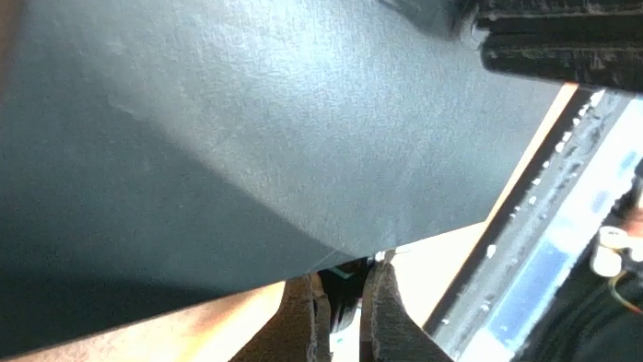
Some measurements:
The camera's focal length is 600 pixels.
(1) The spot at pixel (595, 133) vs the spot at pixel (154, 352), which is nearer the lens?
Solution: the spot at pixel (154, 352)
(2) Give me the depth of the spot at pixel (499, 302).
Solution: about 17.2 inches
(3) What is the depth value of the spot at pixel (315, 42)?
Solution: about 2.7 inches
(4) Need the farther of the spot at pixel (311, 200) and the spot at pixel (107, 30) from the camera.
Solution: the spot at pixel (311, 200)
